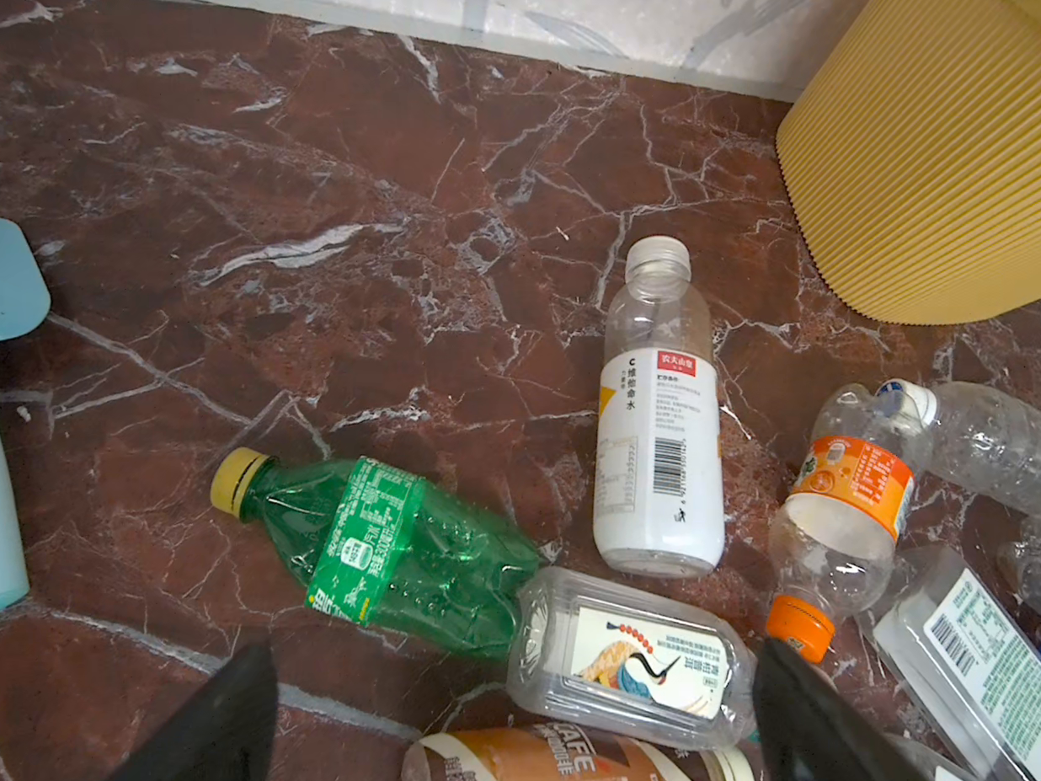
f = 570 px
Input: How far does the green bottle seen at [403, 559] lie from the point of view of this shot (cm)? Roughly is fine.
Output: The camera is 27 cm from the green bottle seen at [403, 559].
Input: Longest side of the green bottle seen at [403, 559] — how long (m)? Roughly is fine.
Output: That's around 0.15 m.
